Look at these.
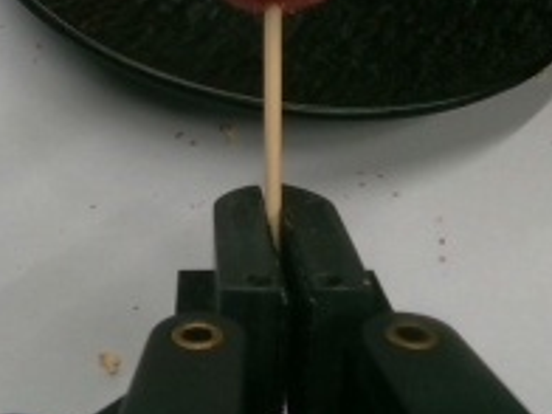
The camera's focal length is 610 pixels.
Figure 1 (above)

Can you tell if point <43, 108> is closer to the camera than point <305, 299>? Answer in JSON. {"result": false}
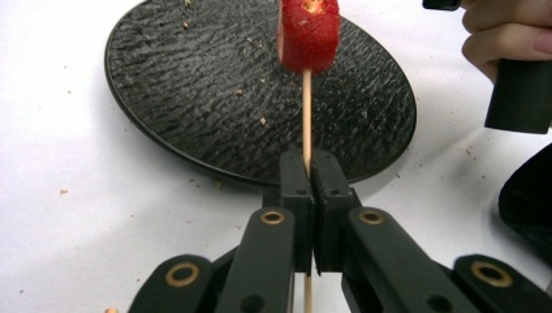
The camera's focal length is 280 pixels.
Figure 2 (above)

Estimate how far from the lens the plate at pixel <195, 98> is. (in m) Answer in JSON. {"result_m": 0.17}
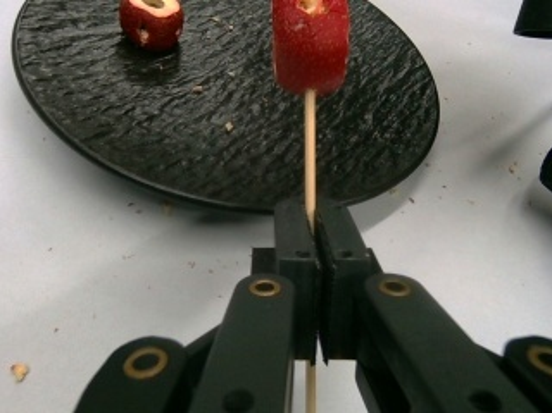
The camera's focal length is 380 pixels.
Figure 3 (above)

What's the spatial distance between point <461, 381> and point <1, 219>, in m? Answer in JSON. {"result_m": 0.15}
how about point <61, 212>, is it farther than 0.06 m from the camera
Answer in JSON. {"result": true}
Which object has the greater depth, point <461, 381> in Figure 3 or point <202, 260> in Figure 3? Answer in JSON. {"result": "point <202, 260> in Figure 3"}
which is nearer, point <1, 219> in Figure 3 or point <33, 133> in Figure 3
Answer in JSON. {"result": "point <1, 219> in Figure 3"}
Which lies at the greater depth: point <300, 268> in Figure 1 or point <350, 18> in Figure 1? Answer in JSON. {"result": "point <350, 18> in Figure 1"}
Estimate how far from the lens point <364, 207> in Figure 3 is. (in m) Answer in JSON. {"result_m": 0.18}
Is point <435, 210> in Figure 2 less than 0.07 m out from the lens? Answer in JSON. {"result": false}
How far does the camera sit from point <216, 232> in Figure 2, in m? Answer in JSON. {"result_m": 0.14}
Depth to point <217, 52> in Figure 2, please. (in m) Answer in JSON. {"result_m": 0.21}
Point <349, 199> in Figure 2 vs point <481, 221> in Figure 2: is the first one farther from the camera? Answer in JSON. {"result": false}
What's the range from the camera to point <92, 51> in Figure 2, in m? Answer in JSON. {"result_m": 0.19}
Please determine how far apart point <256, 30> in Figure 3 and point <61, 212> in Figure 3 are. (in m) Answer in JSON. {"result_m": 0.15}
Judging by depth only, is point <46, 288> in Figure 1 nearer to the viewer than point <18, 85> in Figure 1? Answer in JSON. {"result": true}
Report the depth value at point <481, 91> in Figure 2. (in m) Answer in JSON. {"result_m": 0.28}
